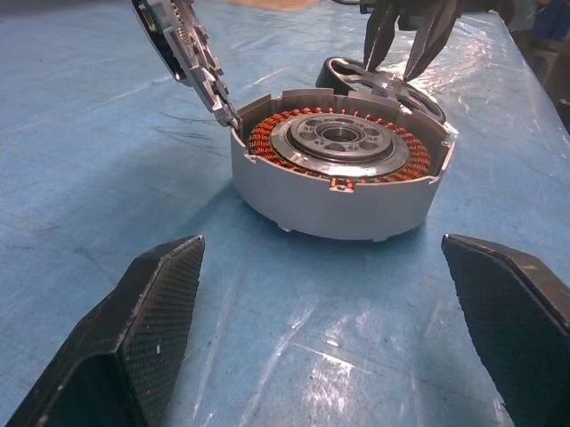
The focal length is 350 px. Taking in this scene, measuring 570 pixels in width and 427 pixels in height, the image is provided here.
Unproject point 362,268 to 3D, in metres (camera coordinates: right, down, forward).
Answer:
(0.029, 0.020, 0.132)

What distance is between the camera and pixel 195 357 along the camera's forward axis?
101 mm

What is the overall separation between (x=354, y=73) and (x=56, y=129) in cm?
18.5

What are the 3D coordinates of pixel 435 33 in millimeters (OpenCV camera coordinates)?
(92, -113, 215)

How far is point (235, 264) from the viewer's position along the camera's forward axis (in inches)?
5.09

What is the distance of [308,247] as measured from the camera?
13.9cm

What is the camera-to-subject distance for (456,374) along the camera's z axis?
0.335 ft

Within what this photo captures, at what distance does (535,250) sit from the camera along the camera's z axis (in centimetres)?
14.8

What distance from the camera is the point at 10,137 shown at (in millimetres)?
192

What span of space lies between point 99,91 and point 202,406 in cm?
24.5

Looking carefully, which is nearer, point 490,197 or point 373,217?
point 373,217

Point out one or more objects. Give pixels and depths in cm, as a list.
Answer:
- housing [343,170]: 13.0 cm

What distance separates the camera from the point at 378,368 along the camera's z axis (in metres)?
0.10

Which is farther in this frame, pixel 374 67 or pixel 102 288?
pixel 374 67

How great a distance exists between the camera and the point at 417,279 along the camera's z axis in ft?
0.43

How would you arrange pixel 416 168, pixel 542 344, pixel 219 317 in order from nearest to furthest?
pixel 542 344 < pixel 219 317 < pixel 416 168

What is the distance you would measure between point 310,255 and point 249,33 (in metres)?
0.38

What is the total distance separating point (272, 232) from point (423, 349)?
0.229 feet
